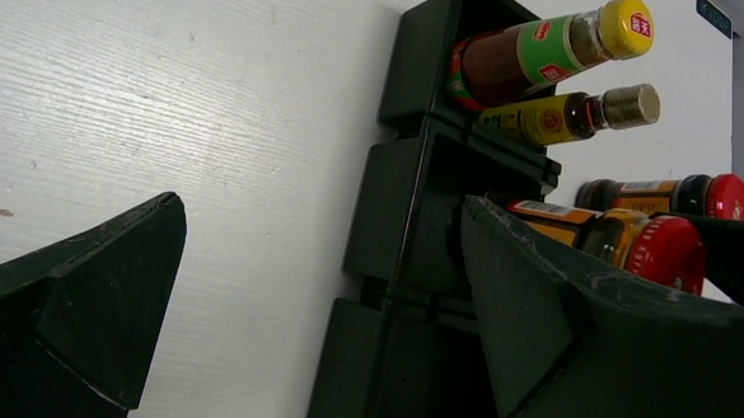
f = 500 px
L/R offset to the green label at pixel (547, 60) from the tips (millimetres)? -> Right by 127 mm.
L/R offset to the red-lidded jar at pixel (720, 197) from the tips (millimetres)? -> Right by 326 mm.
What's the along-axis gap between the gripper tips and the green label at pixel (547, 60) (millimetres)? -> 145 mm.
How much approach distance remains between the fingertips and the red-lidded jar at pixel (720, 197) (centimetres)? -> 15.2 cm.
